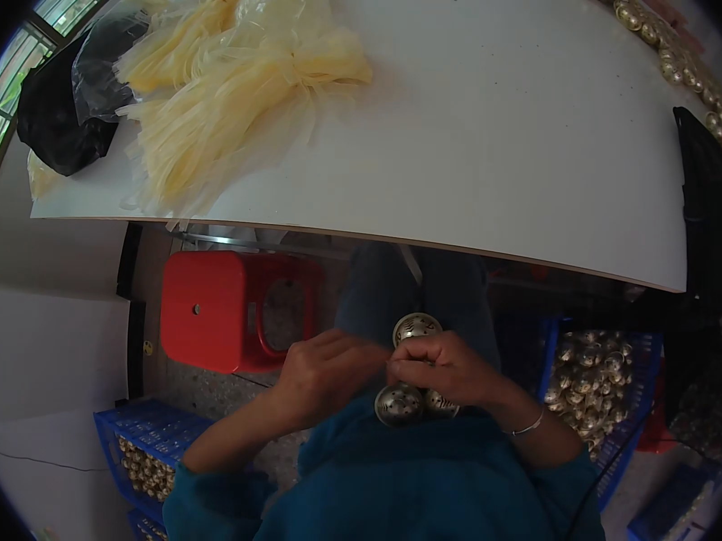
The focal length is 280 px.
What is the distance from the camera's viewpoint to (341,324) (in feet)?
1.270

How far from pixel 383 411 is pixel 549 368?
1.316 ft

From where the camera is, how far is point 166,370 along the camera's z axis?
3.391 feet

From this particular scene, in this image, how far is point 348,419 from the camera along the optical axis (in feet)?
1.074

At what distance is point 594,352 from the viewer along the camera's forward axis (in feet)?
1.449

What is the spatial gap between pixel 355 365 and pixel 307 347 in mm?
43

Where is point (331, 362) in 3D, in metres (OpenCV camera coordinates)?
(-0.022, 0.068, 0.195)

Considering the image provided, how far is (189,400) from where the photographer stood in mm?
1004

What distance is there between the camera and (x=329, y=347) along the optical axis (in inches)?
8.43

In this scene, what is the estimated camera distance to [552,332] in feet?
1.529

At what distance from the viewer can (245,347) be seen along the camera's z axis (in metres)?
0.541

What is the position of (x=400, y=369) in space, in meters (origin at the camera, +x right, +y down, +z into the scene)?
(0.031, 0.080, 0.213)

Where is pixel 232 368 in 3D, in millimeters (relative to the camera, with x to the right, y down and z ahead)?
(-286, 215, 540)

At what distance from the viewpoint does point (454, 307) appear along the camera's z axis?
369mm
